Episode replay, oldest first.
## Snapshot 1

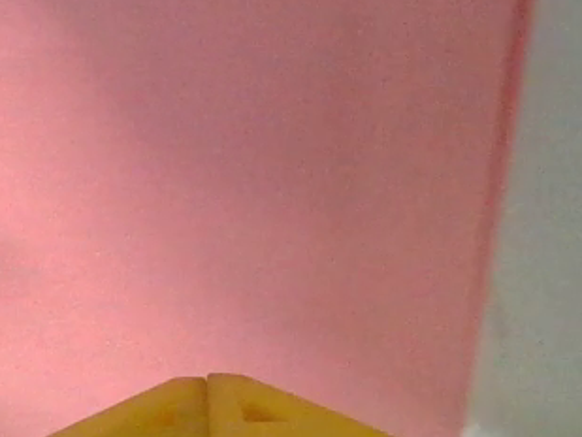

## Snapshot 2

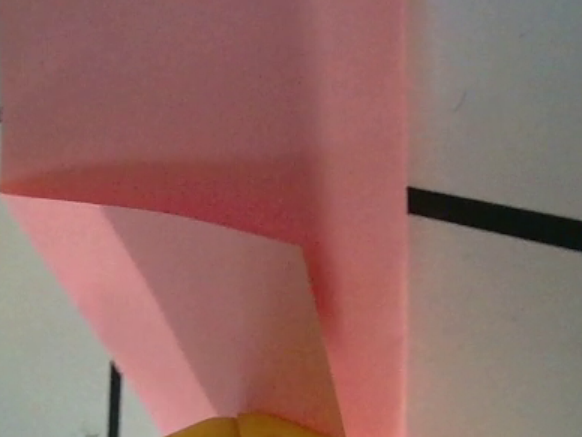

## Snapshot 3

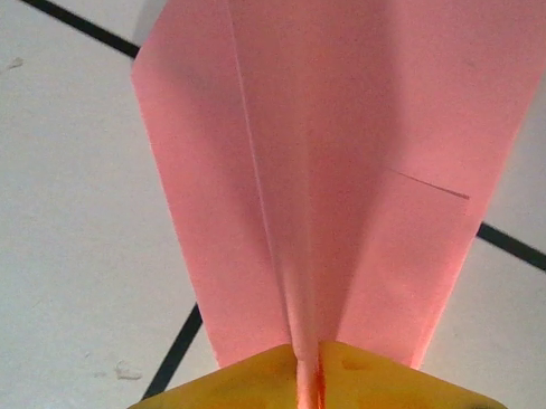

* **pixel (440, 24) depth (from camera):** 4.2 inches.
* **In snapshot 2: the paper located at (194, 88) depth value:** 4.1 inches.
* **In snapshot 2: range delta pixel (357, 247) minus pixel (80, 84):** -1.0 inches.
